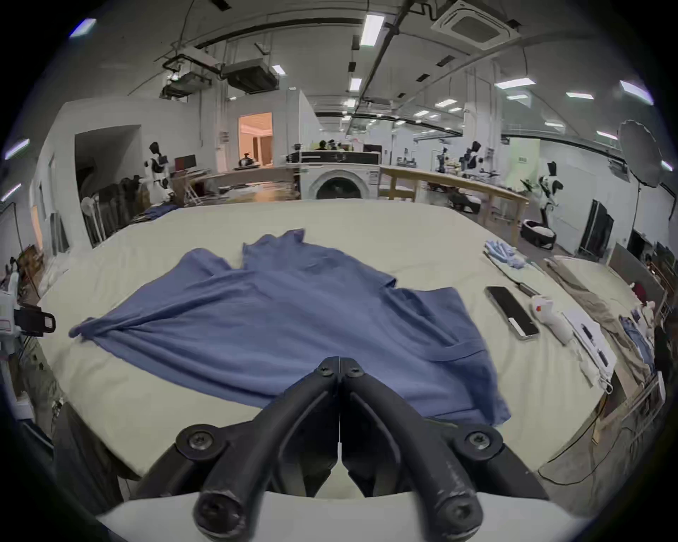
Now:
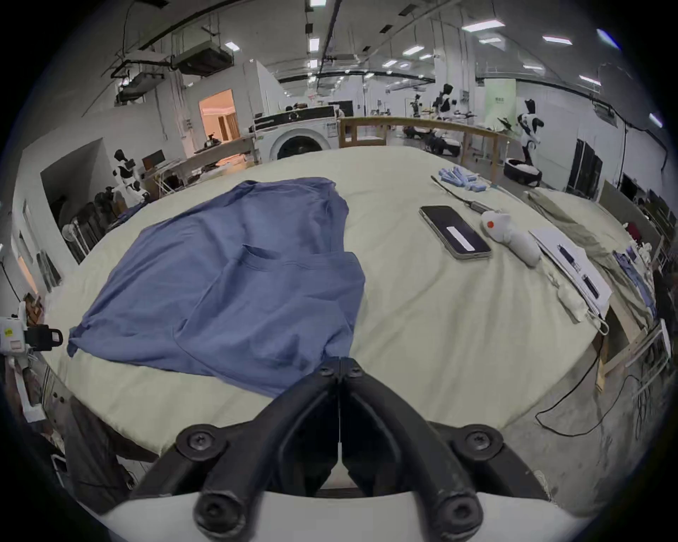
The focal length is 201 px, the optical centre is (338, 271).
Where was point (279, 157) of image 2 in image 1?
[318, 195]
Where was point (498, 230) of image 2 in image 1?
[543, 314]
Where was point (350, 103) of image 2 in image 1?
[379, 147]
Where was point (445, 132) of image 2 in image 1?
[471, 191]
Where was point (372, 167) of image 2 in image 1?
[426, 230]
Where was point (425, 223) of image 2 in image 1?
[492, 304]
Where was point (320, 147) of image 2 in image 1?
[359, 192]
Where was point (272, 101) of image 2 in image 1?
[308, 133]
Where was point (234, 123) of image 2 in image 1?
[267, 146]
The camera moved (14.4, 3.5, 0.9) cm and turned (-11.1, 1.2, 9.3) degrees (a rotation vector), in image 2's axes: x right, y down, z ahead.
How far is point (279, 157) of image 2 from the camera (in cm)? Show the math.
Same point in image 1: (318, 195)
Lens distortion: too large to triangulate
Depth: about 128.5 cm
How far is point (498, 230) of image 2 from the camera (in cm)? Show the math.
Same point in image 1: (543, 314)
Lens distortion: too large to triangulate
Depth: about 25.5 cm
